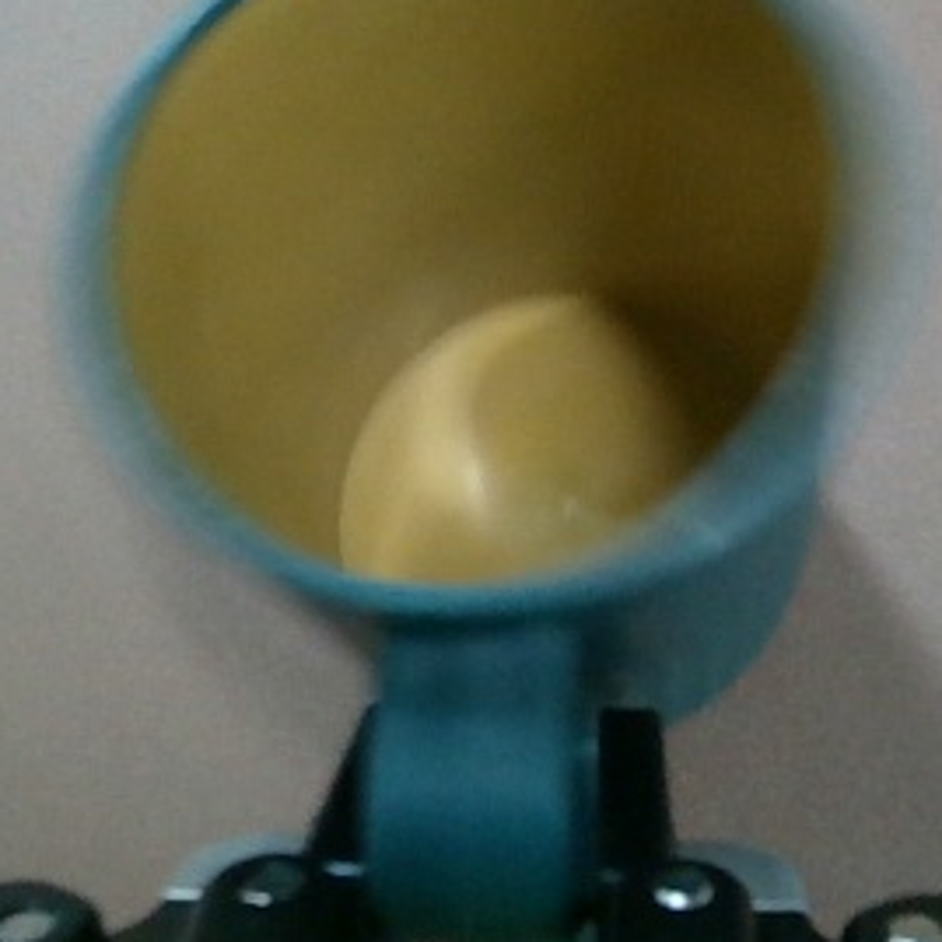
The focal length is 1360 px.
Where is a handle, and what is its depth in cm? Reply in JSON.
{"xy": [478, 761], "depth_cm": 12.1}
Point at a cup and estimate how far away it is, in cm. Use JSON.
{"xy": [492, 229], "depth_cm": 19.1}
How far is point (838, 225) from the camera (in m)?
0.167
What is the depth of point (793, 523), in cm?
19.9
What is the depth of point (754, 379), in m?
0.203
